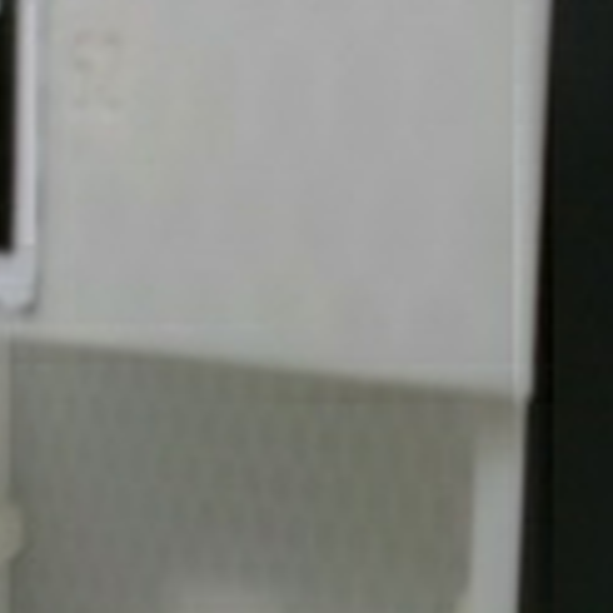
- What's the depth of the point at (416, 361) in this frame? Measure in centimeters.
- Depth: 7 centimeters.
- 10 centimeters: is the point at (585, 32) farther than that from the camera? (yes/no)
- yes
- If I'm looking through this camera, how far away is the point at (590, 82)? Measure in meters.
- I'd estimate 0.15 meters.
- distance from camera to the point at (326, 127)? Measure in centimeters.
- It's roughly 7 centimeters from the lens.
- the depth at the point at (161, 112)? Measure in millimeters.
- Depth: 71 millimeters.
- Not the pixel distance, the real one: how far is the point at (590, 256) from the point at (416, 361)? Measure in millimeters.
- Looks like 100 millimeters.
